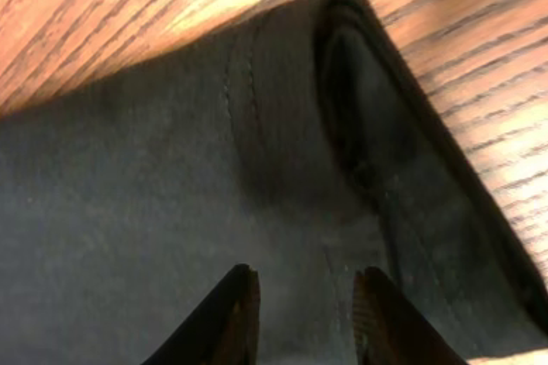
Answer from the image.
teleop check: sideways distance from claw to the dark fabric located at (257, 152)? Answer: left by 13mm
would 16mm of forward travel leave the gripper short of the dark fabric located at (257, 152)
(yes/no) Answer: yes
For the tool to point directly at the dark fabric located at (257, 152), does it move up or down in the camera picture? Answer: up
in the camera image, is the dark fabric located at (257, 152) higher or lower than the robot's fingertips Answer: higher
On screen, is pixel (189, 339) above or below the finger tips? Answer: below
